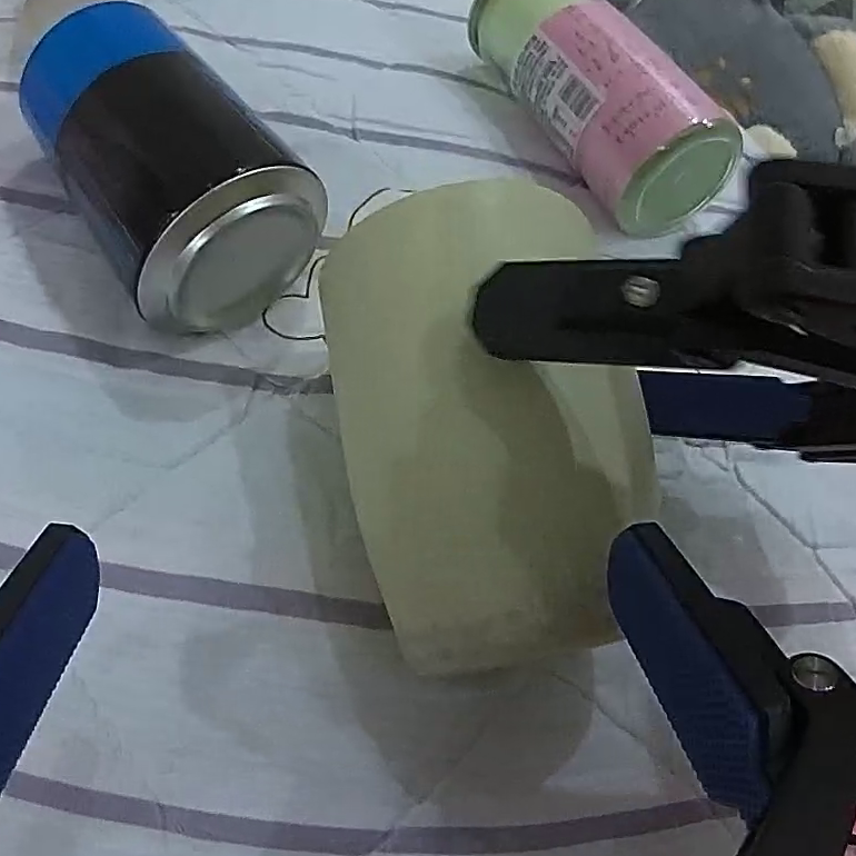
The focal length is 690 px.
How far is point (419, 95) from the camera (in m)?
0.30
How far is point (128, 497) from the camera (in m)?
0.17
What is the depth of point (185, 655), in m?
0.15
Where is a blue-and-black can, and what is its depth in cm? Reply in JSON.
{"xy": [206, 214], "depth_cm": 17.0}
